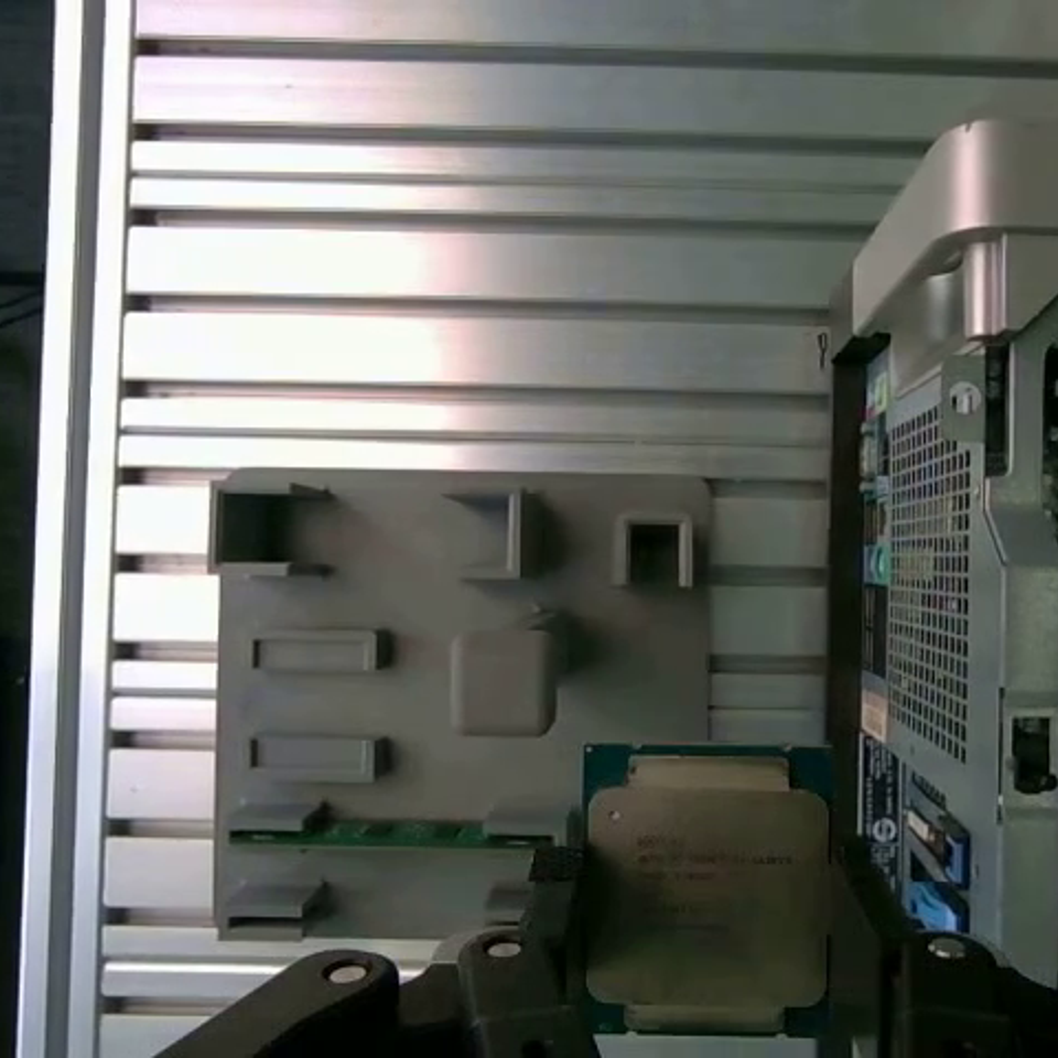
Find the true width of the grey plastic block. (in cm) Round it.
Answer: about 3 centimeters
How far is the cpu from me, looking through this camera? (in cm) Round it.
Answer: about 15 centimeters
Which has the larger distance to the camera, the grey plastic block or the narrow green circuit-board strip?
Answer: the narrow green circuit-board strip
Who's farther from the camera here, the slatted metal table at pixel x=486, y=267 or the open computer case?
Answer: the slatted metal table
